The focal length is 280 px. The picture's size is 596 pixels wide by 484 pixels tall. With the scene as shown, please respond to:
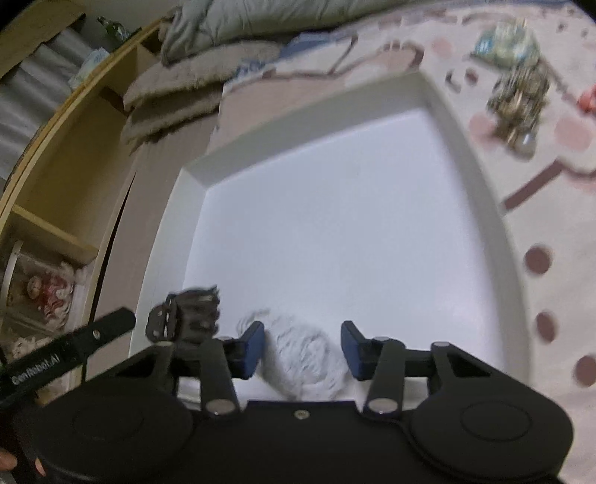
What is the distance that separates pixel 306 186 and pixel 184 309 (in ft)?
0.53

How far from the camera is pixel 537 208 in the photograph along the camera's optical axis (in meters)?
0.14

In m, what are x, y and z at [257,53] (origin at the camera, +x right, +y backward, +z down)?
(-0.099, -0.466, -0.436)

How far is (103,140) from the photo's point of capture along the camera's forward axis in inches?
28.01

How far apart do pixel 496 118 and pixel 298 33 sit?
0.54 m

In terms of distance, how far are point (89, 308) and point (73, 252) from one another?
14.1cm

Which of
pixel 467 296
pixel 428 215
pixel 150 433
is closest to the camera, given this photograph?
pixel 150 433

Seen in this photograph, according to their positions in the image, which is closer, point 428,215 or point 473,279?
point 473,279

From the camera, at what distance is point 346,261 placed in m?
0.21

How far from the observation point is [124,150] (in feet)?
2.52

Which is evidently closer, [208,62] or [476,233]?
[476,233]

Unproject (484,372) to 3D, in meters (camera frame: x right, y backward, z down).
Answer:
(0.054, -0.065, 0.034)

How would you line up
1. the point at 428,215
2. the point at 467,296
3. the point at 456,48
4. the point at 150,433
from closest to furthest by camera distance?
the point at 150,433
the point at 467,296
the point at 428,215
the point at 456,48

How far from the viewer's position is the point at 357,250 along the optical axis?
207 mm

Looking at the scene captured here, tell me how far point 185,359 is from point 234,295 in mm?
171

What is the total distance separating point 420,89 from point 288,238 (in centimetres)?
19.3

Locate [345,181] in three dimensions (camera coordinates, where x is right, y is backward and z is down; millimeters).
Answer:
(37, -241, -69)

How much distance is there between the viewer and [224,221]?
308 mm

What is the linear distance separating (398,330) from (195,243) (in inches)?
10.06

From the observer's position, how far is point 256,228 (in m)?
0.27

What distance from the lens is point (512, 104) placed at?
142mm

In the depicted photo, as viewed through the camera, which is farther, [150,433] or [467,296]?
[467,296]

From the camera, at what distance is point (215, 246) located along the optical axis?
29.8 cm
